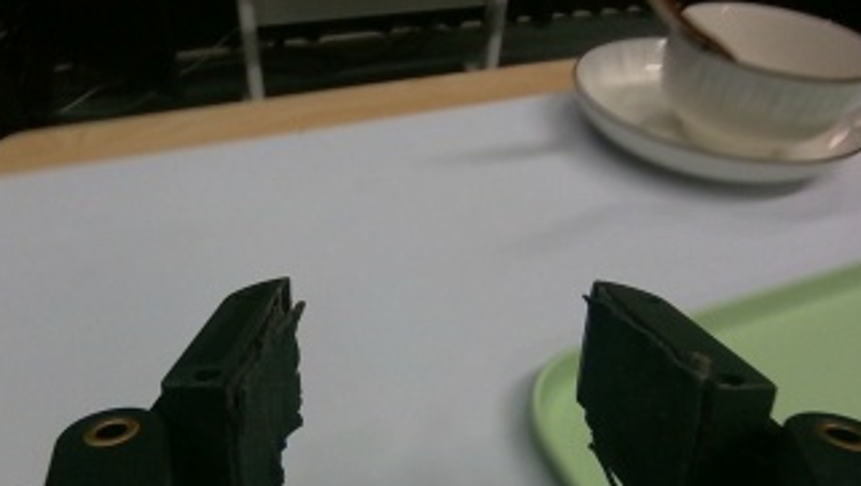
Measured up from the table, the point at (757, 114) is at 4.7 cm.
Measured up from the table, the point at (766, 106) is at 5.3 cm.
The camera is 18.4 cm above the table.
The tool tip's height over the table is 10.1 cm.
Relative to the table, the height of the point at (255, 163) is 0.0 cm.
